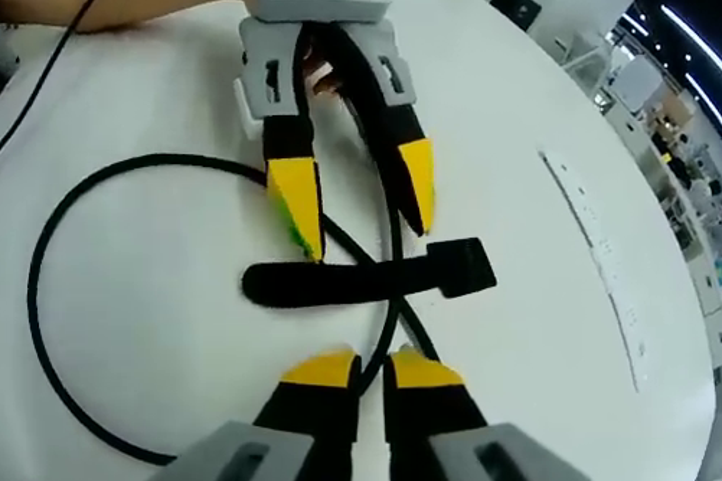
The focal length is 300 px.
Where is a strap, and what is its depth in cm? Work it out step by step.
Location: (365, 272)
Endpoints: (365, 255), (370, 301)
Apparent span = sqrt((370 - 365)^2 + (301 - 255)^2) = 46 px
Actual span ≈ 2.4 cm
Depth = focal length * actual span / apparent span = 300 * 2.4 / 46 = 15.7 cm
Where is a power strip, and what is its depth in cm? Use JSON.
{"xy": [601, 262], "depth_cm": 23.6}
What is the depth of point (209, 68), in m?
0.196
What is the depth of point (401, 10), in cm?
43.2
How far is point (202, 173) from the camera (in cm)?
14.7
